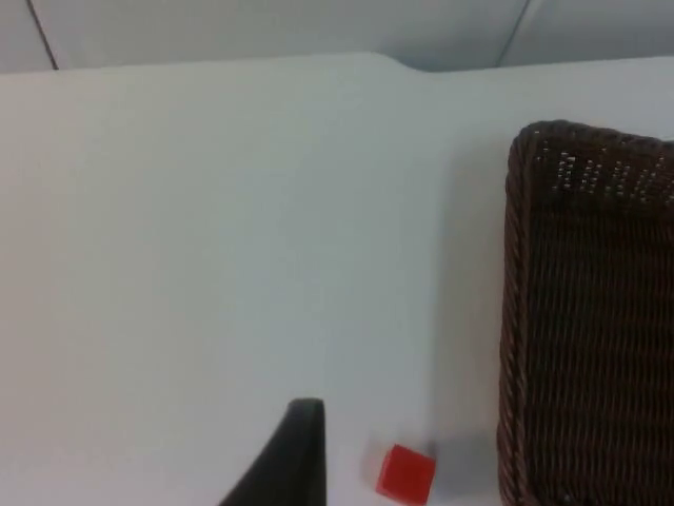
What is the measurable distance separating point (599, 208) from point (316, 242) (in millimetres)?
229

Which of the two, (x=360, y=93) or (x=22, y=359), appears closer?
(x=22, y=359)

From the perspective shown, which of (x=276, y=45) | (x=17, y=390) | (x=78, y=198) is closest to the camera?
(x=17, y=390)

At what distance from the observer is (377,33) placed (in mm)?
557

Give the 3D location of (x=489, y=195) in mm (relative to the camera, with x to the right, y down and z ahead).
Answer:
(121, -56, 528)

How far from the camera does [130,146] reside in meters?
0.51

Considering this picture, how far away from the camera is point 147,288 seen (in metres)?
0.46

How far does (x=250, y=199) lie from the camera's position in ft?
1.64

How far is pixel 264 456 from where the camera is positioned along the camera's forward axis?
0.13 metres

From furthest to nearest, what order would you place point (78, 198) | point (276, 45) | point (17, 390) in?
point (276, 45) → point (78, 198) → point (17, 390)

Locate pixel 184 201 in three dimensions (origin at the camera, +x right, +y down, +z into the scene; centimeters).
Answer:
(-11.9, -4.8, 49.4)

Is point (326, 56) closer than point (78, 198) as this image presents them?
No

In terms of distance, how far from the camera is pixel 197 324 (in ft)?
1.49

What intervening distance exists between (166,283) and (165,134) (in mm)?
129

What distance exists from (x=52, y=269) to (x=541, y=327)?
0.35 m

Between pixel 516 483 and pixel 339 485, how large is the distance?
116mm

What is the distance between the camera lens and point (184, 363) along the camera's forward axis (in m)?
0.44

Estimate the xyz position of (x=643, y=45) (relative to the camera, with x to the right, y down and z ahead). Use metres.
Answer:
(0.303, -0.219, 0.652)

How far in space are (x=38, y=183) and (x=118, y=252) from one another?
0.08 metres

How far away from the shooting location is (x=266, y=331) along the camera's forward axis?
45.9 cm

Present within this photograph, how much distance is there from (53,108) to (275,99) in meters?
0.17

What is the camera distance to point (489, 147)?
21.58 inches
